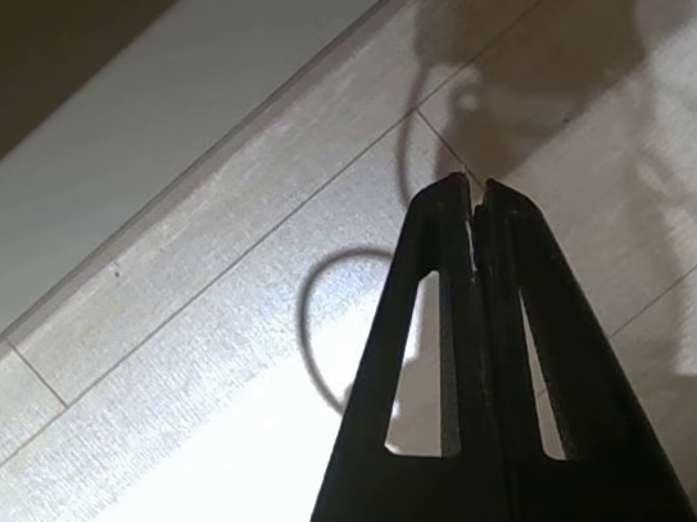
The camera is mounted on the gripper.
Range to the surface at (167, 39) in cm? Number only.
46.2
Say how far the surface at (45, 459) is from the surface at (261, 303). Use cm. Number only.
18.4
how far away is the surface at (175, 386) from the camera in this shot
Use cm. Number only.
56.6
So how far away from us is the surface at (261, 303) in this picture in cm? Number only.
55.5
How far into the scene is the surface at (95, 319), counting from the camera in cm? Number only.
56.4
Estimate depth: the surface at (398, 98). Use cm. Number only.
53.2
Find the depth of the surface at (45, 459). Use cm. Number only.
57.8
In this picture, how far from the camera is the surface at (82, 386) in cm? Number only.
57.0
